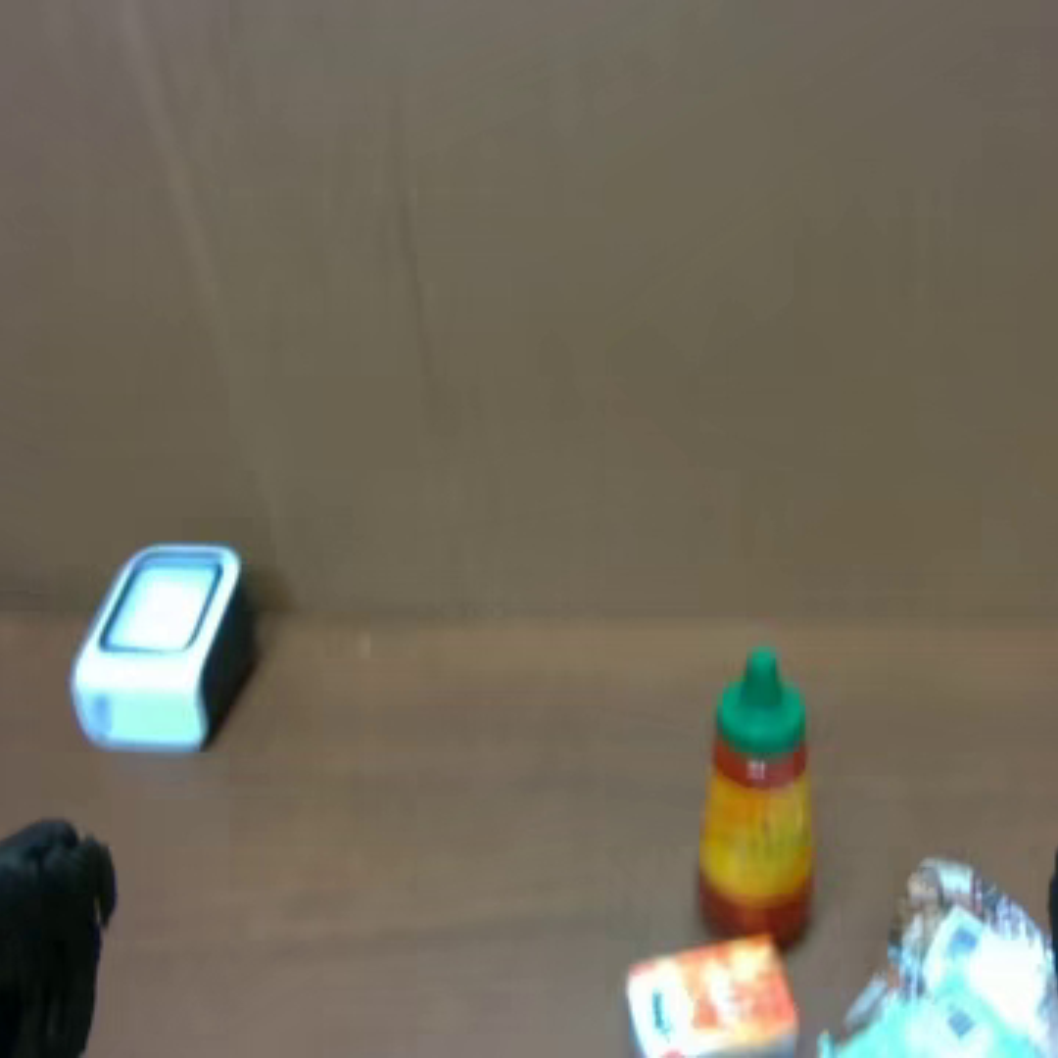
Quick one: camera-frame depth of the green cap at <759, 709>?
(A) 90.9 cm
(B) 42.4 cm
B
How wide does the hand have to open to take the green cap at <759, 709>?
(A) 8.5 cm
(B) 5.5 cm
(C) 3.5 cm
C
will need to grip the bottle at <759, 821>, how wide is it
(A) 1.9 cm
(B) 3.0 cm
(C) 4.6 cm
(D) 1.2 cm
C
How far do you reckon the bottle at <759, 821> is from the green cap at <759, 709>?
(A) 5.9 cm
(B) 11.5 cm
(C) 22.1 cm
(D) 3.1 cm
A
